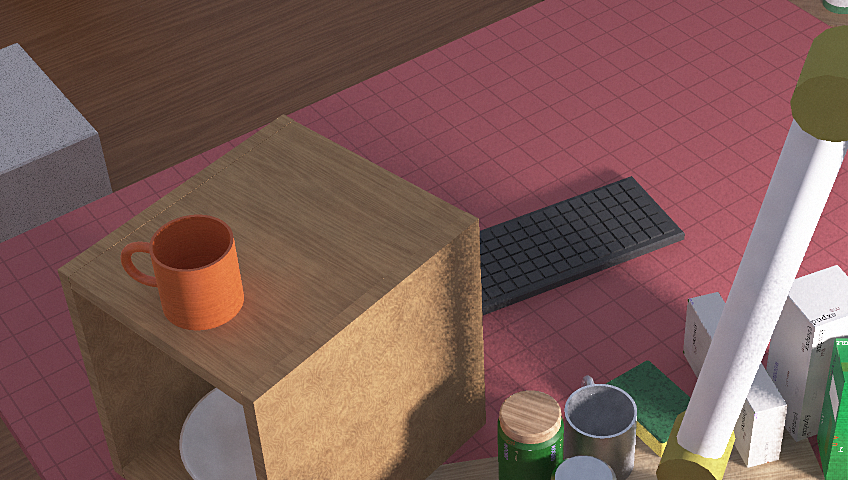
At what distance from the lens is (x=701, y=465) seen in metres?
1.565

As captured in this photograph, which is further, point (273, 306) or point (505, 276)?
point (505, 276)

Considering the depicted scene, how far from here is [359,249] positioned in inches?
61.50

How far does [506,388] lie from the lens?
6.021ft

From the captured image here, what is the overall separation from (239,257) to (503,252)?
507 mm

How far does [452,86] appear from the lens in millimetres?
2274

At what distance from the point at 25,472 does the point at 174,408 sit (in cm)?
92.7

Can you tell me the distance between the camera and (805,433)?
174.9cm

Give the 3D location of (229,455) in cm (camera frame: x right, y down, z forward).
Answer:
(-21.7, 24.0, 175.3)

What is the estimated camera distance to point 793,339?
168.5cm

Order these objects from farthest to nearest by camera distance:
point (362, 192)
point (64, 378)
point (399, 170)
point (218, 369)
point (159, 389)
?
point (399, 170), point (64, 378), point (159, 389), point (362, 192), point (218, 369)

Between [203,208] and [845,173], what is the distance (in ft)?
3.010

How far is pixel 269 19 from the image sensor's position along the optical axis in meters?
3.550

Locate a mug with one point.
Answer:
[196, 288]

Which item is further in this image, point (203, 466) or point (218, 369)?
point (203, 466)

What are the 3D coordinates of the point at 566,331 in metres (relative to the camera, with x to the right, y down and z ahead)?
(0.172, 0.111, 1.898)

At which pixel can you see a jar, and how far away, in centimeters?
(529, 436), 158.7 centimeters

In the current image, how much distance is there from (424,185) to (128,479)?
23.38 inches

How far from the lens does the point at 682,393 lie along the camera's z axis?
69.85 inches
